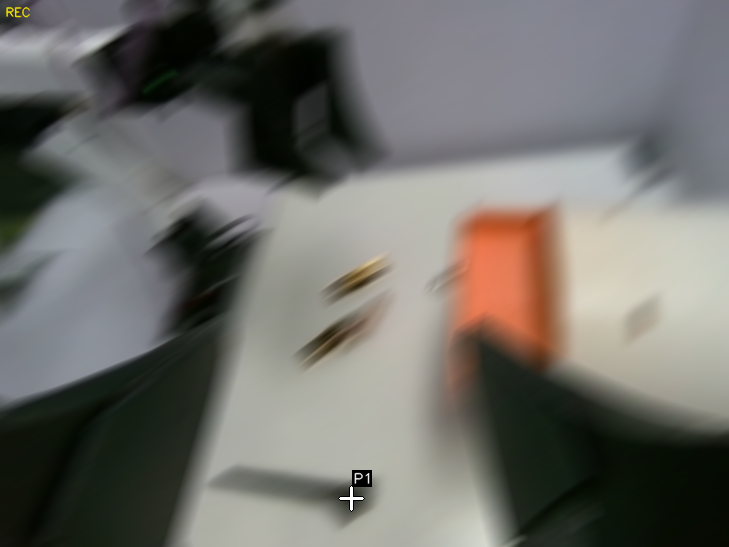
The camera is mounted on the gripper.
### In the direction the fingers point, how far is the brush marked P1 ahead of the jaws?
4.4 cm

